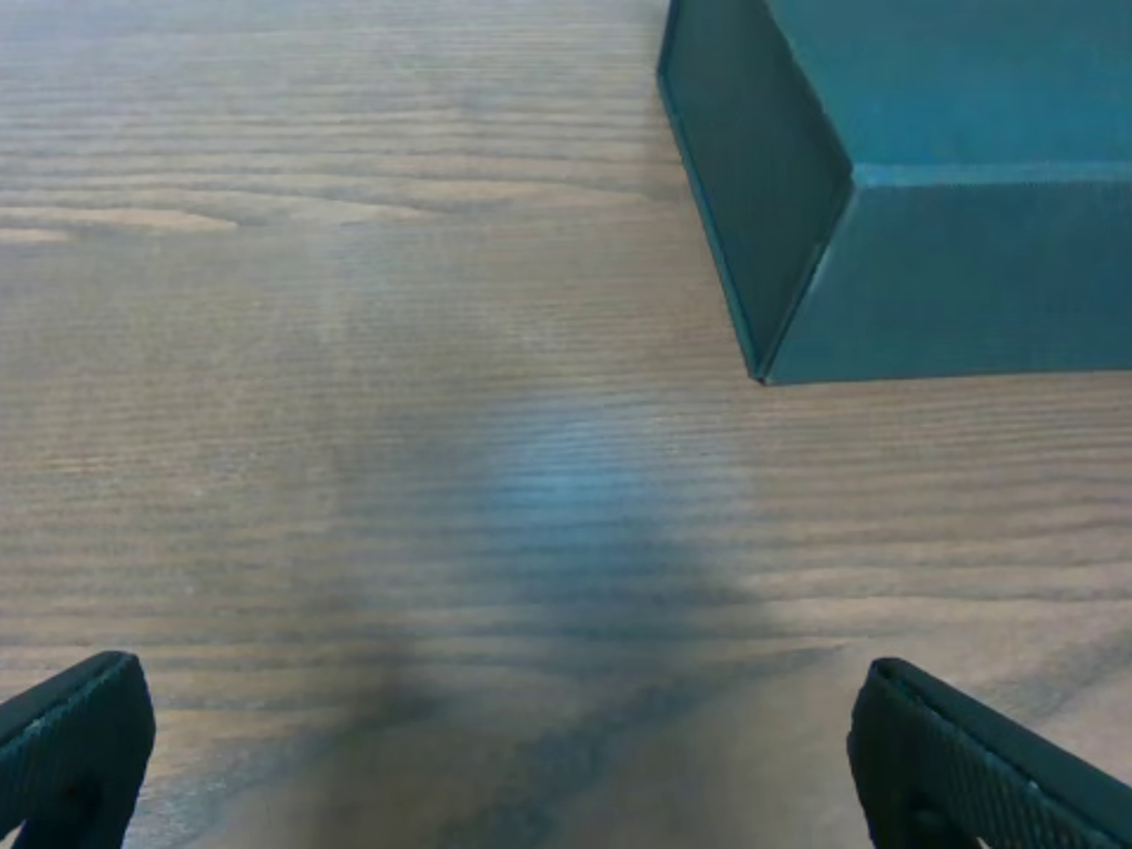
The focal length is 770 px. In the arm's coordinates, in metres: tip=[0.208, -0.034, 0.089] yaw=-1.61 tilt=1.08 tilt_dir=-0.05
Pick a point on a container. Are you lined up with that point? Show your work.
Container: pixel (1010, 189)
Where the gripper would land if it went straight down: (479, 824)
Error right in the image: about 0.127 m
Error up in the image: about 0.130 m
Image right, in the arm's axes = (cos(yaw), sin(yaw)) = (cos(-1.61), sin(-1.61)) = (-0.039, -0.999)
Image up, in the arm's axes = (-sin(yaw), cos(yaw)) = (0.999, -0.039)
Move = error right * image right + error up * image up = 0.127 * (-0.039, -0.999) + 0.130 * (0.999, -0.039) = (0.125, -0.132) m
New position = tip + move = (0.208, -0.034) + (0.125, -0.132) = (0.333, -0.166) m
Length of the move = sqrt(0.125^2 + (-0.132)^2) = 0.182 m
Lined up (within 0.02 m)? 0.182 >= 0.02, so no
